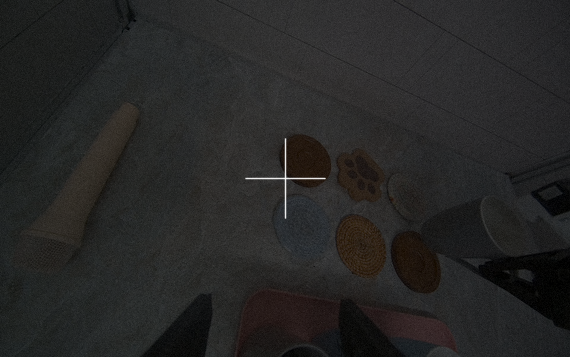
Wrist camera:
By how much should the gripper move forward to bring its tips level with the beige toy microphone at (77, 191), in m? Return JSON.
{"answer_m": 0.162}
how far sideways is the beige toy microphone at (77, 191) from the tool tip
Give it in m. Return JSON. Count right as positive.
{"right_m": -0.241}
